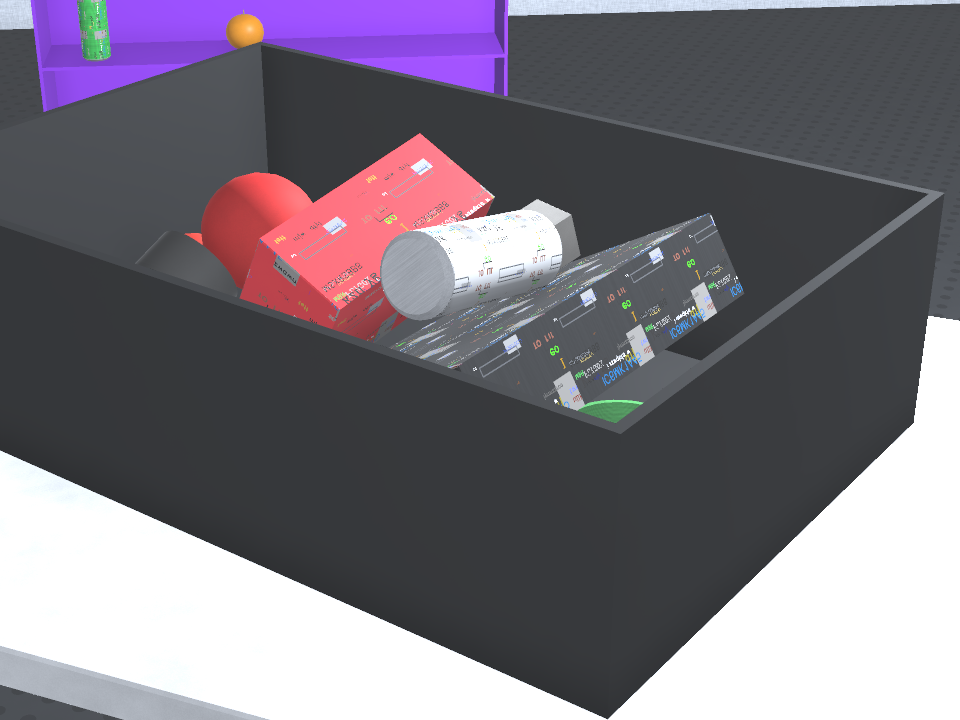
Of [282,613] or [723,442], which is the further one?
[282,613]

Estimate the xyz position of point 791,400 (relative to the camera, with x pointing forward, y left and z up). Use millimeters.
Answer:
(965, -180, -23)

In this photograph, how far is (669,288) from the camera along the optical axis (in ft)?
3.410

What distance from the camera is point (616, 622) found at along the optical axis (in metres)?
0.850

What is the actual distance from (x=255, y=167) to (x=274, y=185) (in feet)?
0.946

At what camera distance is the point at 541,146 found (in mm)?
1258

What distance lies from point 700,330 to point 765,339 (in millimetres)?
323

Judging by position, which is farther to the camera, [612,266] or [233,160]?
[233,160]

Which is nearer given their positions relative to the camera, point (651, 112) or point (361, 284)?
point (361, 284)

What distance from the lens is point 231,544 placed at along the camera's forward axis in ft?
3.317

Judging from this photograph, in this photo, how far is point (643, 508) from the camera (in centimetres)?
84.1

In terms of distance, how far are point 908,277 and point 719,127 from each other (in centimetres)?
271.0

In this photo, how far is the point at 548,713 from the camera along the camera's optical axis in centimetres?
88.1

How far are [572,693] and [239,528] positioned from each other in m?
0.238

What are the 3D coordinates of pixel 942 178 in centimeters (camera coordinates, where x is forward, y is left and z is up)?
(344.3, -95.1, 37.3)

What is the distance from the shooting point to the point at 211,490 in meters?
1.003

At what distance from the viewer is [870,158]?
11.650 ft
